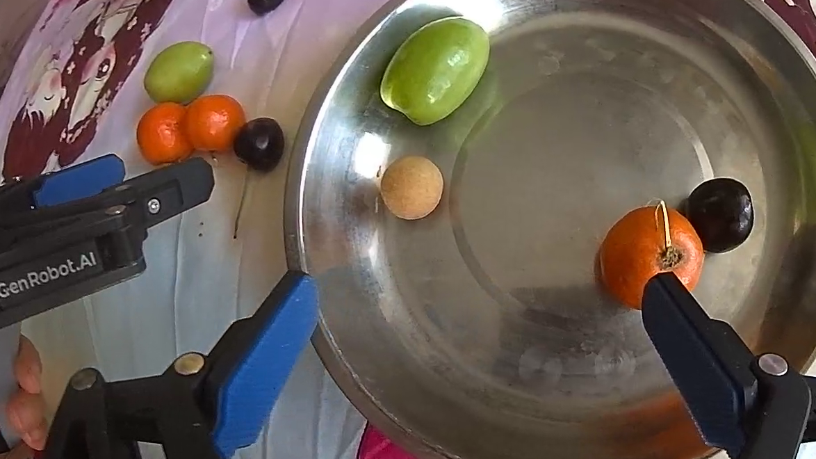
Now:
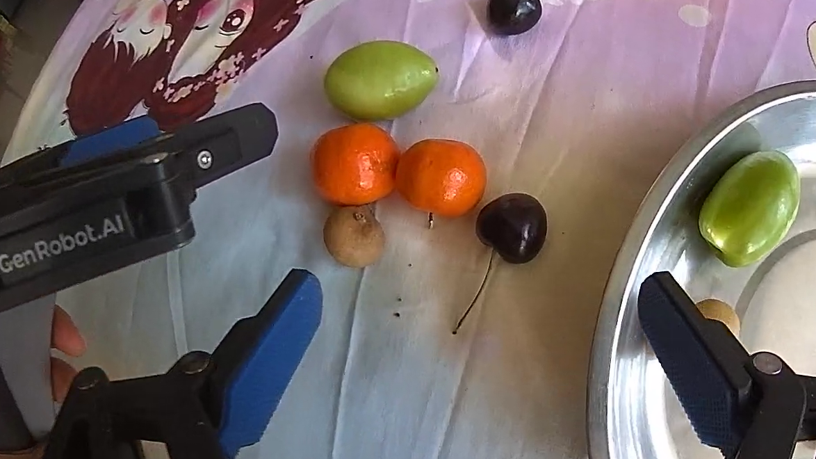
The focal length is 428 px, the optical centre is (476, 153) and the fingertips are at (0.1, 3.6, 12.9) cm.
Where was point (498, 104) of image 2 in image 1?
[257, 64]
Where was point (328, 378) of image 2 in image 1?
[167, 299]
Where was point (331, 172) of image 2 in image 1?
[146, 142]
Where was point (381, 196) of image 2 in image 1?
[182, 151]
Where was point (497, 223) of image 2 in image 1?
[242, 142]
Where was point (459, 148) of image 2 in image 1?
[215, 97]
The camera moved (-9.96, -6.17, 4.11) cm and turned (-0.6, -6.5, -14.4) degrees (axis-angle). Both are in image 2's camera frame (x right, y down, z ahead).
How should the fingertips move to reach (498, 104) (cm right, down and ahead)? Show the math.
In image 1: (257, 64)
Lens distortion: too large to triangulate
Depth by eye: about 20.3 cm
Right of the camera = (x - centre x) * depth / focal length = (498 - 476) * 20.3 / 428 = 1.0 cm
Down from the camera = (y - centre y) * depth / focal length = (104 - 153) * 20.3 / 428 = -2.3 cm
From the fingertips = (right, down, depth) - fingertips = (1.0, -2.3, 20.3) - (0.1, 3.6, 12.9) = (0.9, -5.9, 7.4) cm
Is that point where the fingertips would close? no
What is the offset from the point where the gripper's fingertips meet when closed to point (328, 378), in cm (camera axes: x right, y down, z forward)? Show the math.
In image 1: (167, 299)
Lens distortion: too large to triangulate
Depth by eye: about 16.0 cm
Right of the camera: about -6.5 cm
Down from the camera: about 9.8 cm
From the fingertips = (right, down, depth) - fingertips = (-6.5, 9.8, 16.0) - (0.1, 3.6, 12.9) = (-6.6, 6.2, 3.1) cm
Is that point where the fingertips would close? no
